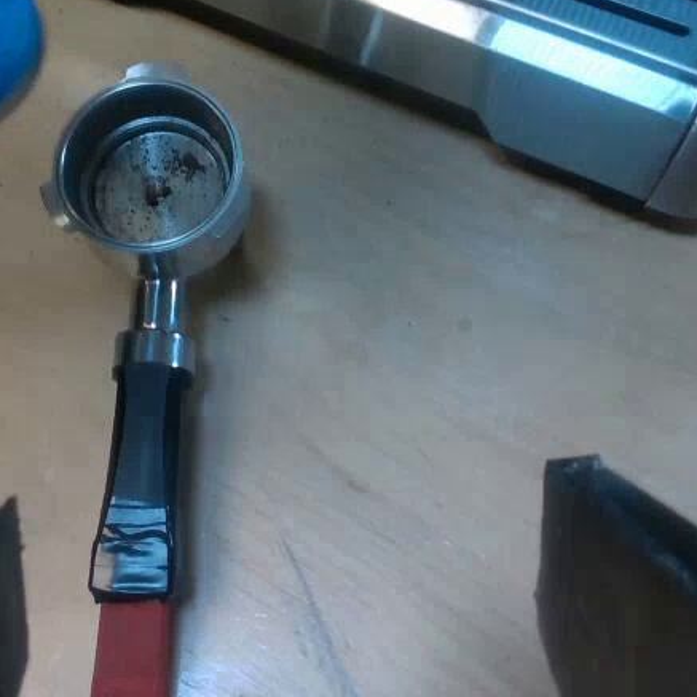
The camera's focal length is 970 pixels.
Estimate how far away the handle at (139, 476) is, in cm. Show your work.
Physical size: about 7.0 cm
Edge pixels: (130, 598), (149, 363)
Size in pixels = sqrt((149 - 130)^2 + (598 - 363)^2) = 236 px
Distance = focal length * physical size / size in pixels = 970 * 7.0 / 236 = 28.8 cm
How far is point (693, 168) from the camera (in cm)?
31.4
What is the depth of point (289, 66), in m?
0.390
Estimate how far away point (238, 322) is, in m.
0.346
